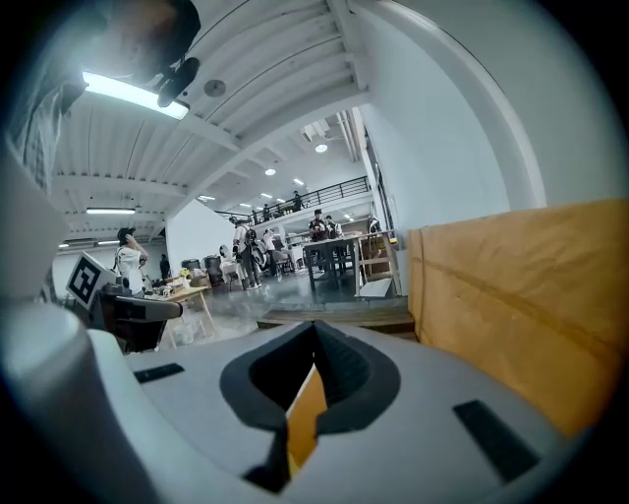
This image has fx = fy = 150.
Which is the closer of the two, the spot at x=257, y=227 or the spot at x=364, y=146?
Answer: The spot at x=364, y=146
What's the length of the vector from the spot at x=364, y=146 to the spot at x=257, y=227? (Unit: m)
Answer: 6.09 metres
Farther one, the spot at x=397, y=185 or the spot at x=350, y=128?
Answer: The spot at x=350, y=128
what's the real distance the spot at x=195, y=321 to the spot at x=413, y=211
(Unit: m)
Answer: 3.79 metres
